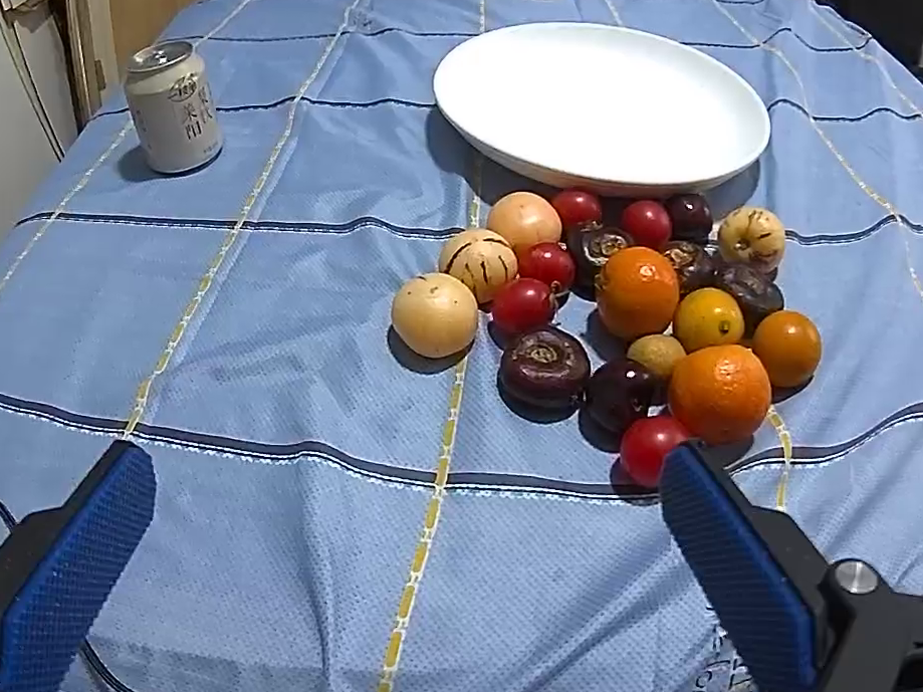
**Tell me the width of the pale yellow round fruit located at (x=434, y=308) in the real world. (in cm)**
Around 4.2 centimetres across.

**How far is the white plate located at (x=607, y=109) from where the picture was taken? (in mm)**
About 460 millimetres from the camera.

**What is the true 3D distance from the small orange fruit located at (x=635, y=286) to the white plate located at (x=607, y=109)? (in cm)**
approx 23.4 centimetres

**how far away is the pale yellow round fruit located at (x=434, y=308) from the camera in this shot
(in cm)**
Somewhere near 29.3 centimetres.

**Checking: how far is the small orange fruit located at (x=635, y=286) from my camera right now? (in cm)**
About 27.8 centimetres from the camera.

